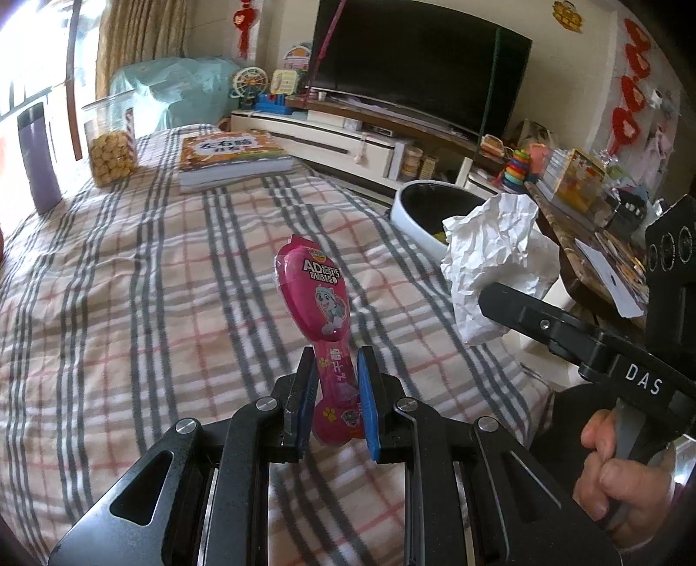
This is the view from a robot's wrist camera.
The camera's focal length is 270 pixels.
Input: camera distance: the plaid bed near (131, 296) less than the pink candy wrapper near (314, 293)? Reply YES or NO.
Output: NO
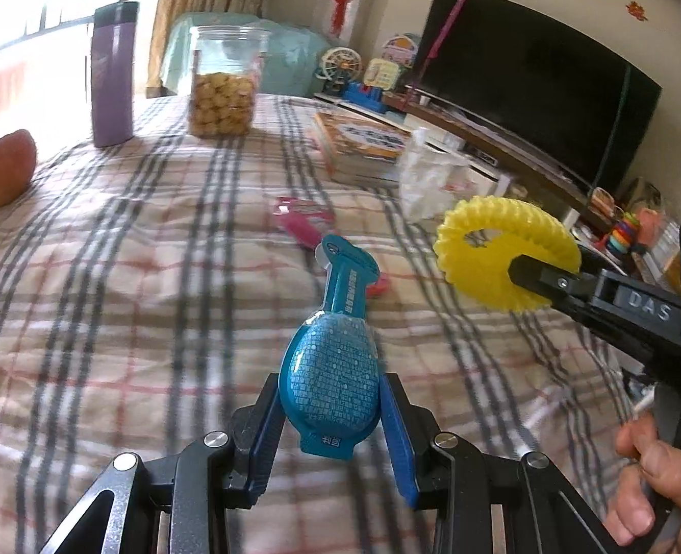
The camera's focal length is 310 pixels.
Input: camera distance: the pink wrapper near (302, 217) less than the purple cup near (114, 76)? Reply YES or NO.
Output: YES
